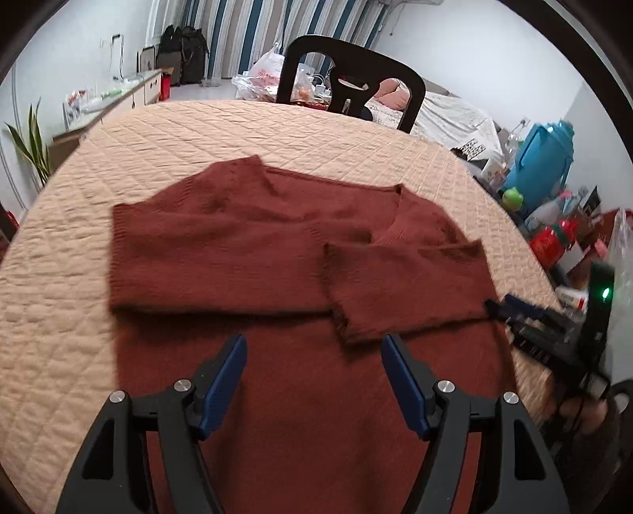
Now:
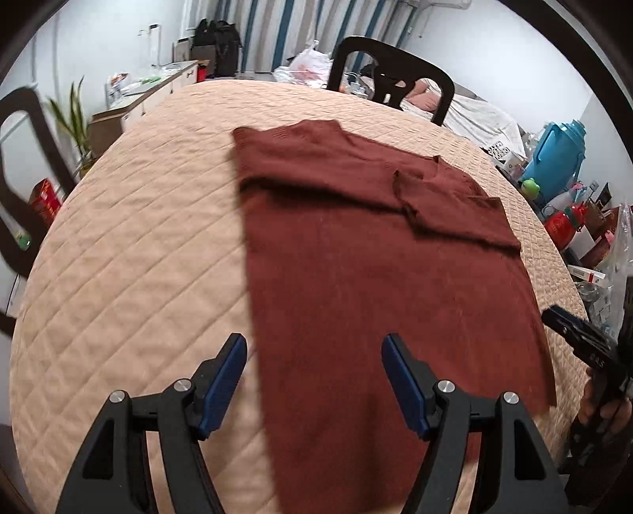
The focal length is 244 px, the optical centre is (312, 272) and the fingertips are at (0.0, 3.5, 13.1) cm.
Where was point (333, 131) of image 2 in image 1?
[250, 175]
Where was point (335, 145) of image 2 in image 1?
[246, 203]
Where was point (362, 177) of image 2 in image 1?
[273, 262]
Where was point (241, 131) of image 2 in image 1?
[119, 212]
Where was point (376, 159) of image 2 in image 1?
[305, 215]
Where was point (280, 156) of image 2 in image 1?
[153, 251]
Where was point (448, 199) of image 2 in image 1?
[406, 266]
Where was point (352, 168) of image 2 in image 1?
[260, 248]
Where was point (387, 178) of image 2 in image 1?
[314, 255]
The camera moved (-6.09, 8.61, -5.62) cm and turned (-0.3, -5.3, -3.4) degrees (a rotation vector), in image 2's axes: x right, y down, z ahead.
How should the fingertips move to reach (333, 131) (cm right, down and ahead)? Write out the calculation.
In image 1: (250, 175)
Lens distortion: too large to triangulate
Estimated depth: about 27.9 cm
Right of the camera: about 2.8 cm
Down from the camera: about -18.4 cm
From the fingertips = (right, down, depth) - fingertips = (2.8, -18.4, 27.9) - (0.0, 3.5, 13.1) = (2.8, -21.9, 14.8) cm
Is that point where the fingertips would close? no
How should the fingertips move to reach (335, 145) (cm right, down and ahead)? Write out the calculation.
In image 1: (246, 203)
Lens distortion: too large to triangulate
Estimated depth: about 26.0 cm
Right of the camera: about 2.8 cm
Down from the camera: about -15.0 cm
From the fingertips = (right, down, depth) - fingertips = (2.8, -15.0, 26.0) - (0.0, 3.5, 13.1) = (2.8, -18.5, 12.9) cm
Is that point where the fingertips would close? no
